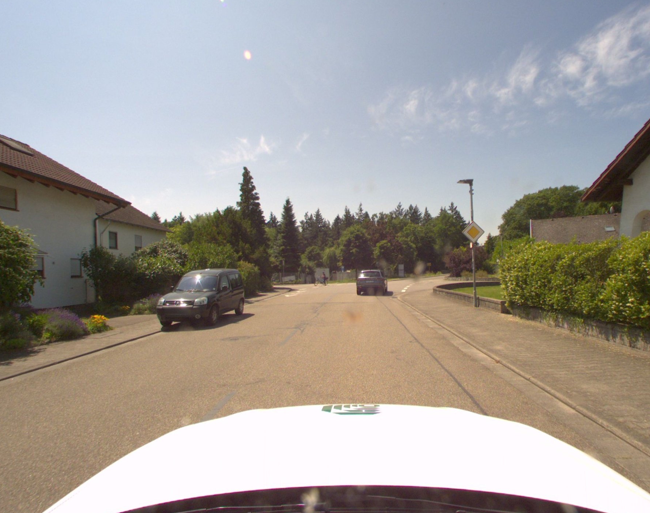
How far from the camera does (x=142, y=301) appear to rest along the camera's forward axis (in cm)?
1584

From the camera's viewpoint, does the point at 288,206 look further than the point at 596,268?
Yes

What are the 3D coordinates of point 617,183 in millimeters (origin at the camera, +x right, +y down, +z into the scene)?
(9029, -2210, 10499)

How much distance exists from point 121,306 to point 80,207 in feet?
17.7

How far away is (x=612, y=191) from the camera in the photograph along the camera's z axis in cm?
1110

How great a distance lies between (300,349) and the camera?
707 centimetres

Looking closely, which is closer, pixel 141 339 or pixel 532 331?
pixel 532 331

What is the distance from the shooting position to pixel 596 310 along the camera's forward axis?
6329 millimetres

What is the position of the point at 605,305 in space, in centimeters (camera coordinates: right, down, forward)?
(508, 87, 611)

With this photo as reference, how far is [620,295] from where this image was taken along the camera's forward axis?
566 cm

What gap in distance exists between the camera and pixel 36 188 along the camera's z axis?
15.6 m

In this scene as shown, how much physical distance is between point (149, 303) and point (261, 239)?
2164 centimetres

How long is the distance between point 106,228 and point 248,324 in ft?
68.3

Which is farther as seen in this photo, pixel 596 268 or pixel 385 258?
pixel 385 258

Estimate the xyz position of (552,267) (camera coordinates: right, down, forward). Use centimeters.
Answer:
(546, 26, 821)

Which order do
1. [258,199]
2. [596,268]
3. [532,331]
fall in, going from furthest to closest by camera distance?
1. [258,199]
2. [532,331]
3. [596,268]

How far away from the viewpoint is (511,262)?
9730 millimetres

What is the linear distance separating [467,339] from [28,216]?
17142mm

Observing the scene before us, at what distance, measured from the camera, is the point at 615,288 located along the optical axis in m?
5.75

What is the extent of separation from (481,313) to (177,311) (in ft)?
30.3

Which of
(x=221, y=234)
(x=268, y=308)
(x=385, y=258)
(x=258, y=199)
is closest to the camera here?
(x=268, y=308)

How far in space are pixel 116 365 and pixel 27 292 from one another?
456cm

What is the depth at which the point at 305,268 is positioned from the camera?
2166 inches
